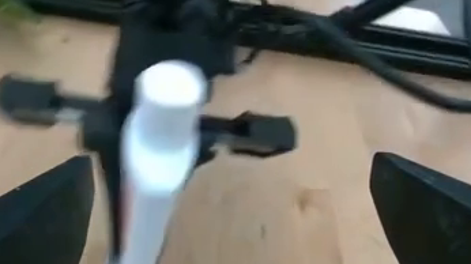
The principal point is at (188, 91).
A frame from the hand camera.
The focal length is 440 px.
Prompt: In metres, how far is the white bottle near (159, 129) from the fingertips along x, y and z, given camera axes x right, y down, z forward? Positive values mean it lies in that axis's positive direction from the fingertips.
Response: -0.022, -0.004, 0.067

